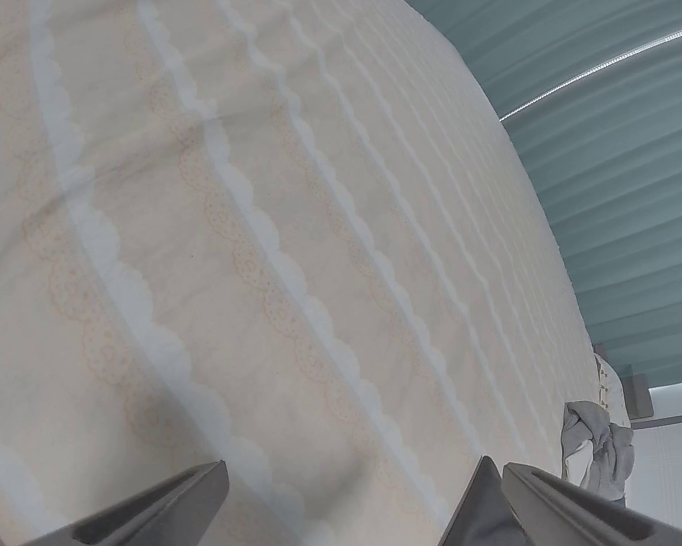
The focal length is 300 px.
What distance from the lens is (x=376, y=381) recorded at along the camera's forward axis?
0.17m

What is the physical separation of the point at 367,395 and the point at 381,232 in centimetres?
12.4

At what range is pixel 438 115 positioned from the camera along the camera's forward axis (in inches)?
17.61

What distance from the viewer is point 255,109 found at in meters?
0.19

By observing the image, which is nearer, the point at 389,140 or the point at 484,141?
the point at 389,140

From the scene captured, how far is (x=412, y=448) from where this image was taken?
0.570 ft

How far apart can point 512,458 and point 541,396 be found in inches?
6.69

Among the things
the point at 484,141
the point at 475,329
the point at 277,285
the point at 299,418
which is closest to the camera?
the point at 299,418

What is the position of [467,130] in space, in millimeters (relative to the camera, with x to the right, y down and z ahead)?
(248, -295, 558)

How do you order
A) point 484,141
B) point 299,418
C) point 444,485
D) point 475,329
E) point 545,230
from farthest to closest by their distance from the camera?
point 545,230
point 484,141
point 475,329
point 444,485
point 299,418

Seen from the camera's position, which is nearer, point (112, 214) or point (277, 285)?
point (112, 214)

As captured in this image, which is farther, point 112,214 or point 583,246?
point 583,246

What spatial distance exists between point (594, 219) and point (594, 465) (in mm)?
1289

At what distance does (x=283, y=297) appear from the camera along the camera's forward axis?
0.15 metres

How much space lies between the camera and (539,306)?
50.8 cm

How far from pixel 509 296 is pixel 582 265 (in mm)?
1337

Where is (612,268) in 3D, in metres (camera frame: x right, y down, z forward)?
(1.354, -0.082, 1.169)

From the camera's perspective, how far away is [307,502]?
0.12 m

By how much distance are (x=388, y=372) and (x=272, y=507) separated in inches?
4.24

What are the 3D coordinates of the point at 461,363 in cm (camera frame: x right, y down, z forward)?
(10.7, 7.9, 24.5)

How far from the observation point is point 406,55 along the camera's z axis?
47.7cm

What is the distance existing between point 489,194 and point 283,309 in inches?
18.52

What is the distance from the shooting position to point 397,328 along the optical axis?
20.5 centimetres
